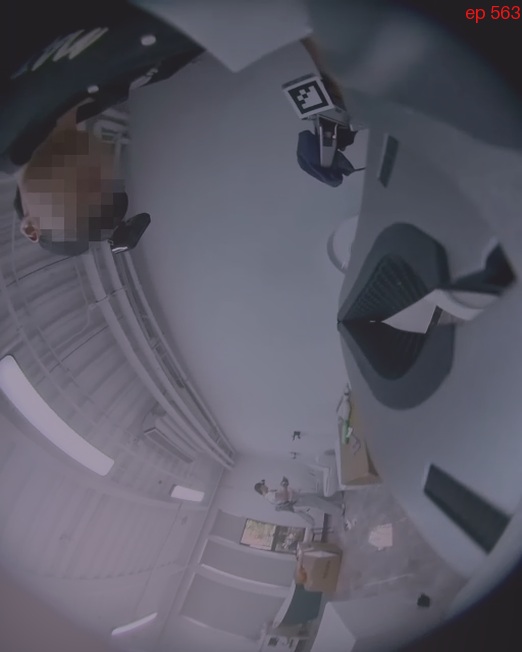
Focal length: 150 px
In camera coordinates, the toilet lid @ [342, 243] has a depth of 72 centimeters.
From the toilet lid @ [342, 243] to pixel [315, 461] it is 330 centimeters.
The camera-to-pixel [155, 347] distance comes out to 139 centimeters.
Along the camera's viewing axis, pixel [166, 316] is 139 centimeters out.
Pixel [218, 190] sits 77 centimeters from the camera.
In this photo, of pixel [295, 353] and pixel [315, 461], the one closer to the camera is pixel [295, 353].
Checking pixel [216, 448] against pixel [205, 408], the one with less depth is pixel [205, 408].
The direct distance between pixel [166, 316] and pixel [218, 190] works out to 119 centimeters.
